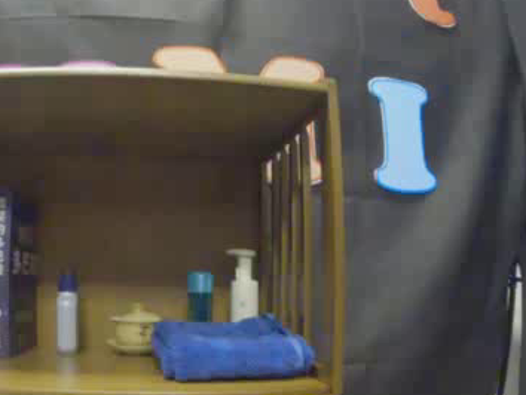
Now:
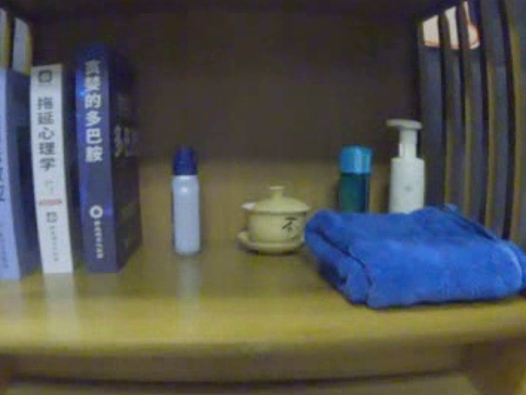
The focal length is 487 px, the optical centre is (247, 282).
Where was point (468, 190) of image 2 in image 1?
[287, 304]
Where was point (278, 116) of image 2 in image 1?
[145, 245]
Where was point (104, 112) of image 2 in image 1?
[7, 239]
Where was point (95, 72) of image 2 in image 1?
[3, 207]
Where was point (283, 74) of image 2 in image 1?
[150, 211]
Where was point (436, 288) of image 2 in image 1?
[225, 368]
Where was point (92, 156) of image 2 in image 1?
out of view
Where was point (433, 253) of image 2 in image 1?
[226, 343]
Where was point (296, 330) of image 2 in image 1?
[114, 392]
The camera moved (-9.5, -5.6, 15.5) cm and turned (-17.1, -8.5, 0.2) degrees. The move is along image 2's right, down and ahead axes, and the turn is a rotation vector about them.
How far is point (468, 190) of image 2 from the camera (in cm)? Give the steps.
Same point in image 1: (287, 304)
Lens distortion: too large to triangulate
Depth ~ 50.5 cm
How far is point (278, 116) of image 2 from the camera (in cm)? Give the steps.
Same point in image 1: (145, 245)
Lens distortion: too large to triangulate
Depth ~ 60.7 cm
